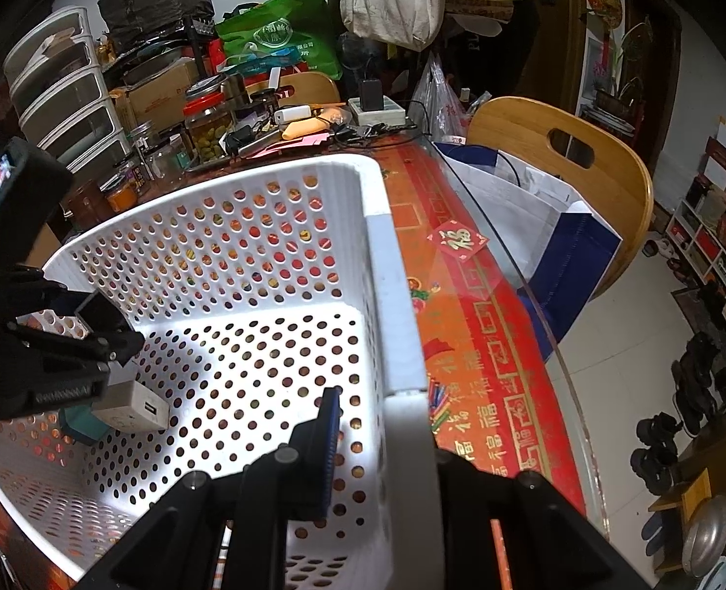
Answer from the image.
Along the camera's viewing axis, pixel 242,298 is 232 millimetres out.
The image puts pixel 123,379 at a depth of 191 millimetres.
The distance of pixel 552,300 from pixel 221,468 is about 536 millimetres.
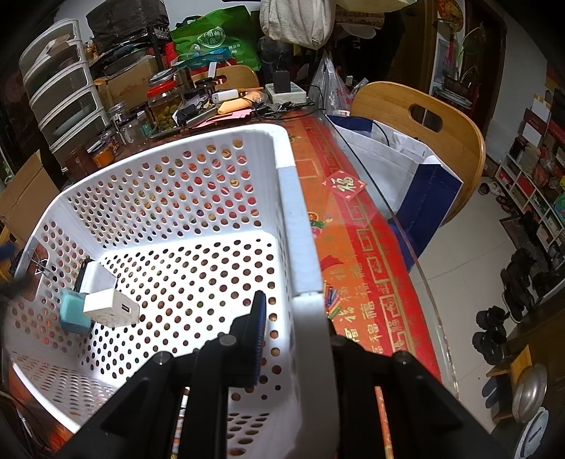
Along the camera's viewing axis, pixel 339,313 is 191 millimetres out.
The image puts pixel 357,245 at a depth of 234 millimetres.
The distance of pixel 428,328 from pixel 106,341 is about 348 millimetres.
